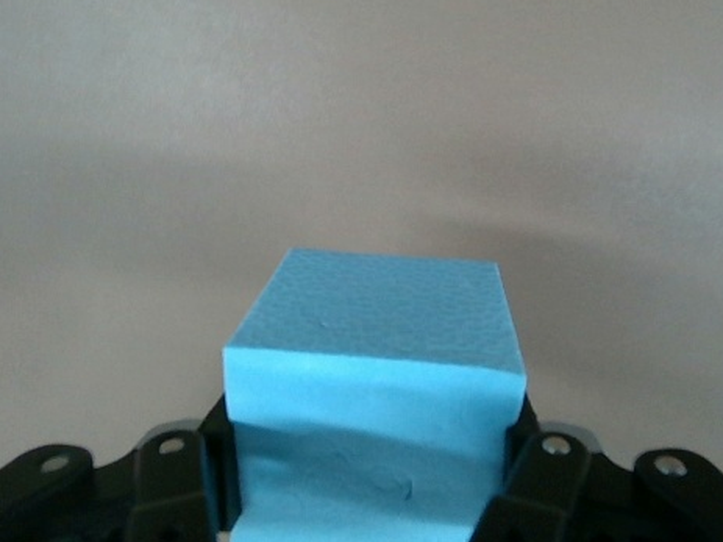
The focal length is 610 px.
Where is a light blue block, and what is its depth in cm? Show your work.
Position in the image: (375, 378)
Edge pixels: (227, 399), (522, 399)
Apparent size = 522 - 227 = 295 px
Physical size ≈ 5.8 cm
Depth = focal length * physical size / apparent size = 610 * 5.8 / 295 = 12.0 cm
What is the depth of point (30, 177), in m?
0.324
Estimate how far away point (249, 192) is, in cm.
32.8
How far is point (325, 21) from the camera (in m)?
0.319
